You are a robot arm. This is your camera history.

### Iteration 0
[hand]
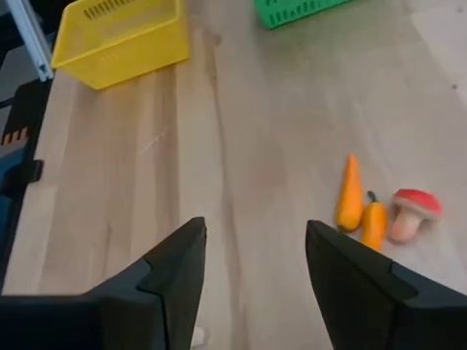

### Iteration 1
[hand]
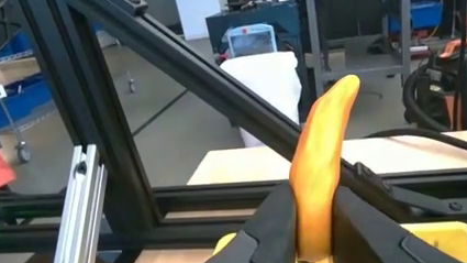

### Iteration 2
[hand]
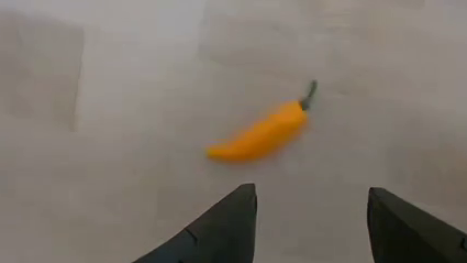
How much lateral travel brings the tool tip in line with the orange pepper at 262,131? left by 2.0 cm
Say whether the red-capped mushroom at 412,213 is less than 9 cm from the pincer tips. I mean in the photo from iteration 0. no
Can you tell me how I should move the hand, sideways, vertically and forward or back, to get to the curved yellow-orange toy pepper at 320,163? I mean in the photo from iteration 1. right by 0.0 cm, up by 1.4 cm, back by 0.4 cm
